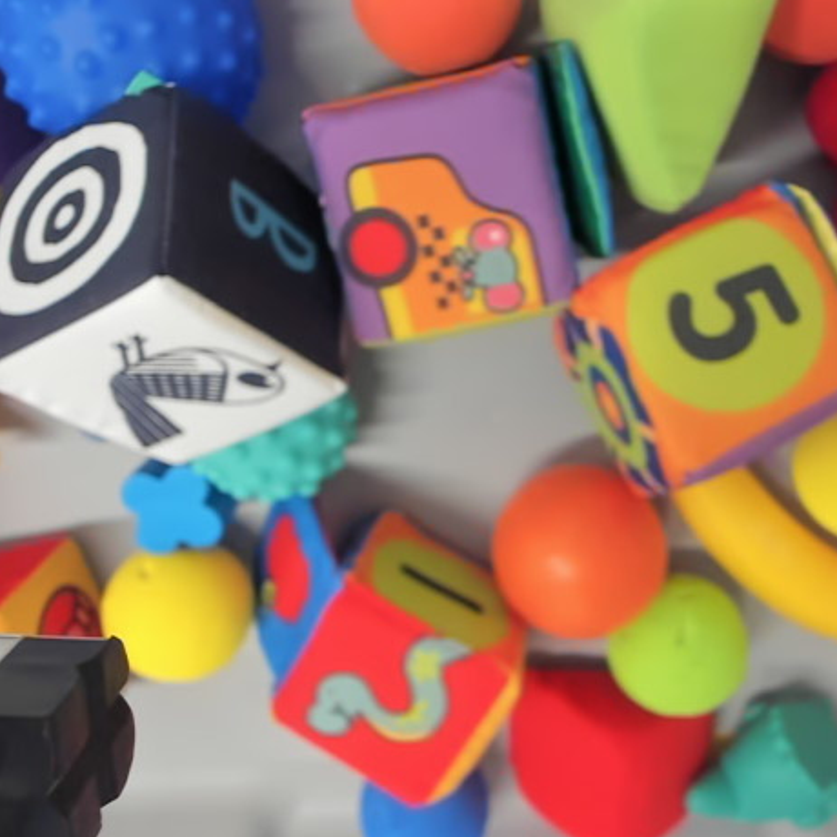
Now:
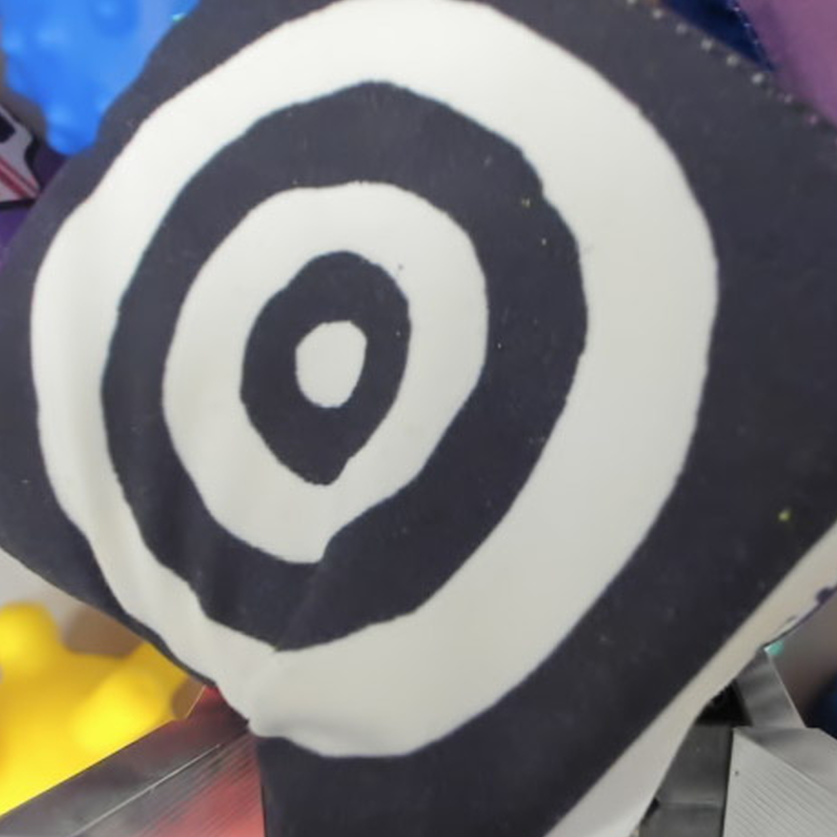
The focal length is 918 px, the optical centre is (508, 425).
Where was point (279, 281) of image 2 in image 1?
[63, 194]
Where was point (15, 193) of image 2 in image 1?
out of view
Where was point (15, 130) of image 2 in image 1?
out of view
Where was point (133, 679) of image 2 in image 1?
out of view
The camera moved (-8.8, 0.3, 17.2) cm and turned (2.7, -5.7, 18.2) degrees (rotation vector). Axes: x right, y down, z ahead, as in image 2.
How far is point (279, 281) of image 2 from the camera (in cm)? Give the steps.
In image 1: (63, 194)
Lens distortion: small
Without the rotation = (63, 194) rotated by (-2.7, 5.7, -18.2) degrees = (132, 376)
Shift in x = 132 - 279 = -147 px
Pixels from centre = 132 - 508 = -376 px
Depth = (focal length * move right - pixels from centre * move ahead) / shift = (918 * (-8.8) - (-376) * 17.2) / (-147) = (-8078.4 - (-6467.2)) / (-147) = -1611.2 / (-147) = 11.0 cm
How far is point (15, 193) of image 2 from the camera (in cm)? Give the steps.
In image 1: out of view, so can't triangulate
Estimated depth: about 16.7 cm
